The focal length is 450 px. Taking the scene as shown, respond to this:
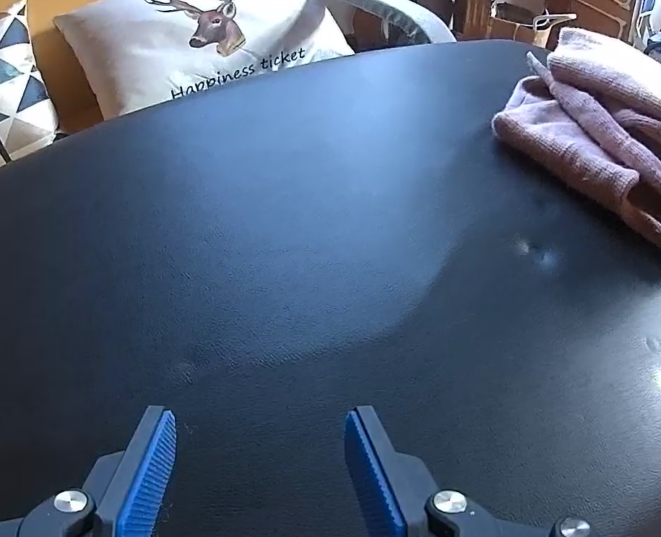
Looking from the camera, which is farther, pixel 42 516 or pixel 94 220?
pixel 94 220

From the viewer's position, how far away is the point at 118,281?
0.906 ft

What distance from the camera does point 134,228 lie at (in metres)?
0.310

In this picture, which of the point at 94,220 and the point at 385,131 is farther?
the point at 385,131

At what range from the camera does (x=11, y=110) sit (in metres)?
0.614

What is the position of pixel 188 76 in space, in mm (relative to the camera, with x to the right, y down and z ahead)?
(-236, -340, 700)

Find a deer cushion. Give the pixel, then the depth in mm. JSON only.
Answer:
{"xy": [210, 16], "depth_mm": 691}

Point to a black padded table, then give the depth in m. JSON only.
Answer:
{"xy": [238, 241], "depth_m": 0.298}

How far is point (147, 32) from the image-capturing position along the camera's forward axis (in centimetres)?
65.4

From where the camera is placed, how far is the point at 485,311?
26.2cm

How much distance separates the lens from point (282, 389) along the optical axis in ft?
0.752

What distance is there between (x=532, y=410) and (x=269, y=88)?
0.386 metres

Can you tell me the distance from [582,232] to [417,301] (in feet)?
0.526

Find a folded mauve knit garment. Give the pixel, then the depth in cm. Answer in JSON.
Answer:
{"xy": [621, 147], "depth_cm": 32.8}

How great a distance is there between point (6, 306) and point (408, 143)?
1.148 feet

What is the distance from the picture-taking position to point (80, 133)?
0.404 meters

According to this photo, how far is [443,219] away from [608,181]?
153 millimetres

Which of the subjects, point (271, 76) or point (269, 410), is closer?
point (269, 410)

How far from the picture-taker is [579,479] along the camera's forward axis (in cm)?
19.3

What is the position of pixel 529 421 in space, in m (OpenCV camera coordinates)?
(0.112, 0.080, 0.217)
